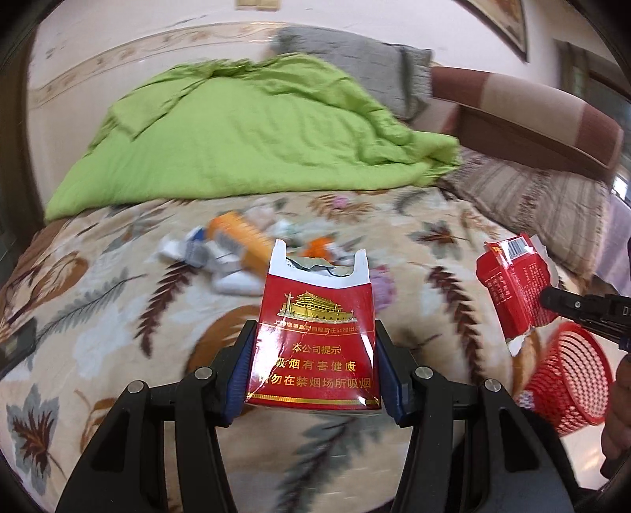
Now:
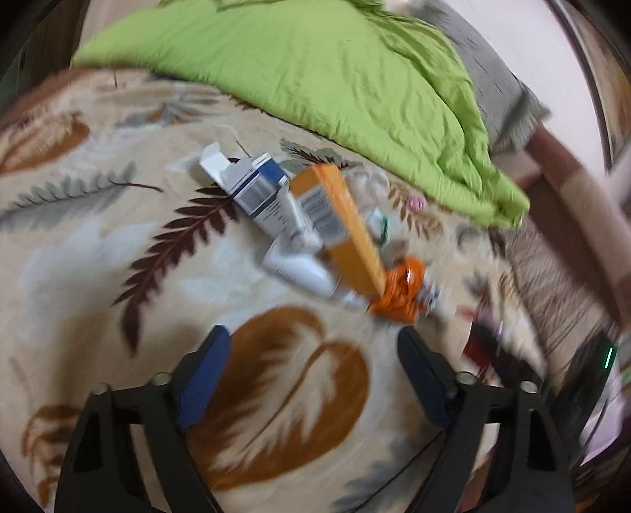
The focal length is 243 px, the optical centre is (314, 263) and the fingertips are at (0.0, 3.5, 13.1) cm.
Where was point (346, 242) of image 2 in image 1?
[246, 253]
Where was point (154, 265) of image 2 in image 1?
[153, 314]
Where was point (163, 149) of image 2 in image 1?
[138, 253]
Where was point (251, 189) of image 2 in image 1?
[196, 252]
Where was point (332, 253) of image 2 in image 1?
[249, 264]
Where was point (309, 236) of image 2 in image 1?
[226, 260]
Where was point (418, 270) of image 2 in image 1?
[314, 247]
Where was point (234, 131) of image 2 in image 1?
[181, 222]
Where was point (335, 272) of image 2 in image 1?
[259, 274]
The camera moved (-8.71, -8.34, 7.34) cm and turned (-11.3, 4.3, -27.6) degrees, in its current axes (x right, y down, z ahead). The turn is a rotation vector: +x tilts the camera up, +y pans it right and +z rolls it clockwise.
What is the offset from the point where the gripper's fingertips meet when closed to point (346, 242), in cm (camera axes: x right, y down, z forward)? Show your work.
In image 1: (246, 253)
Lens distortion: small
Without the rotation = (246, 253) rotated by (11.3, -4.3, 27.6) degrees = (248, 168)
Shift in x = 248 - 346 = -98 px
Pixels from centre = 248 - 314 = -66 px
Depth = (focal length * move right - pixels from centre * move ahead) / shift = (243 * (-8.71) - (-66) * 7.34) / (-98) = (-2116.53 - (-484.44)) / (-98) = -1632.09 / (-98) = 16.7 cm
Right of the camera = (x - centre x) * depth / focal length = (346 - 314) * 16.7 / 243 = 2.2 cm
Down from the camera = (y - centre y) * depth / focal length = (242 - 263) * 16.7 / 243 = -1.4 cm
Offset = (right, down, depth) - fingertips = (2.2, -1.4, 16.7) - (0.0, 3.5, 13.1) = (2.2, -4.9, 3.6) cm
Between the fingers? no
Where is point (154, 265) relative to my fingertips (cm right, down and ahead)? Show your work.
In image 1: (153, 314)
Lens distortion: too large to triangulate
Estimated depth ≈ 14.3 cm
Right of the camera ≈ -11.2 cm
Down from the camera ≈ 0.2 cm
Offset = (right, down, depth) - fingertips = (-11.2, 0.2, 14.3) - (0.0, 3.5, 13.1) = (-11.2, -3.3, 1.2) cm
Between the fingers? no
